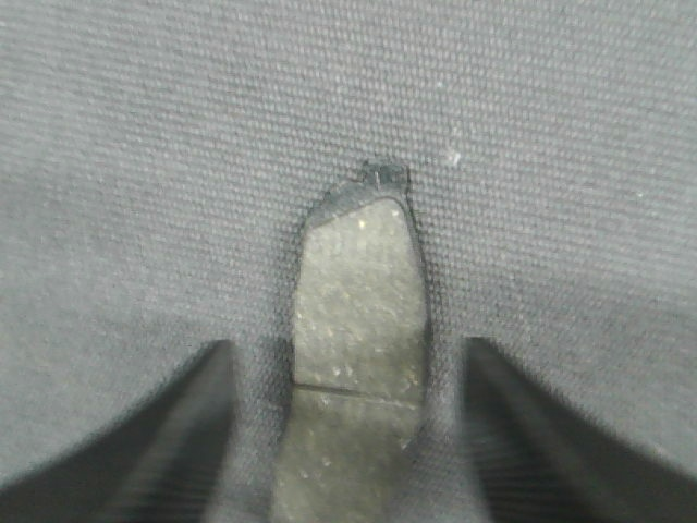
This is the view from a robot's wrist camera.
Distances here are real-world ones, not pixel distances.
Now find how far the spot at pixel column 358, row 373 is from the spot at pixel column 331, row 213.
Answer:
About 0.042 m.
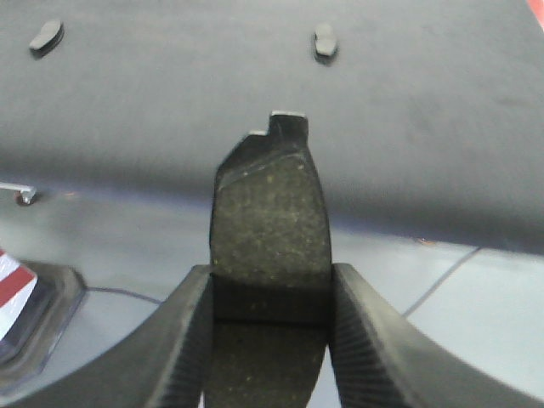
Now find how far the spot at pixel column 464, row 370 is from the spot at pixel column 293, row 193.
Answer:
About 0.060 m.
